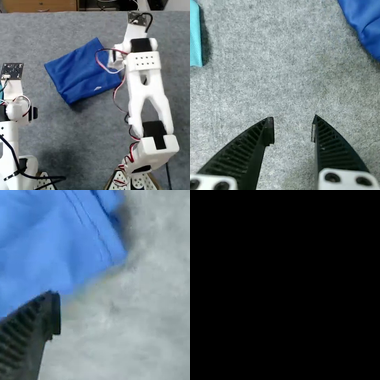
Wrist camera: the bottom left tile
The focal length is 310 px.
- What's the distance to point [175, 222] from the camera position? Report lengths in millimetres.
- approx. 209 mm
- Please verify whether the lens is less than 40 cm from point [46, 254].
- yes
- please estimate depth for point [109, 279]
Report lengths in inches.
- approx. 8.9 in
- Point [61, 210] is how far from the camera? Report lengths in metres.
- approx. 0.213 m
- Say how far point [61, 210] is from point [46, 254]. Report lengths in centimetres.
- approx. 3.3 cm
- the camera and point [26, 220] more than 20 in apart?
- no
